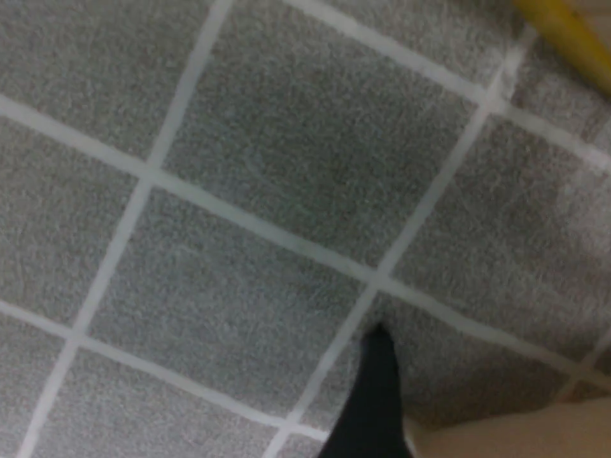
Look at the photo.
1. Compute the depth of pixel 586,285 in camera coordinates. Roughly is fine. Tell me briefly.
It's 11 cm away.
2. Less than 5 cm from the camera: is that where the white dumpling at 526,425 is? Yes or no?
No.
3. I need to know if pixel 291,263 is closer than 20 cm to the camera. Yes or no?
Yes.
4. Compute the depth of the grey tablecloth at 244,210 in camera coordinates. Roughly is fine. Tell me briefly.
Somewhere near 10 cm.
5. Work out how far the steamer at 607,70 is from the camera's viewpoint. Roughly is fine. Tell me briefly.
9 cm from the camera.
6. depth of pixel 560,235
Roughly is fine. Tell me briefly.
It's roughly 10 cm from the lens.
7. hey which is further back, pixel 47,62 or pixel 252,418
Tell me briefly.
Probably pixel 252,418.
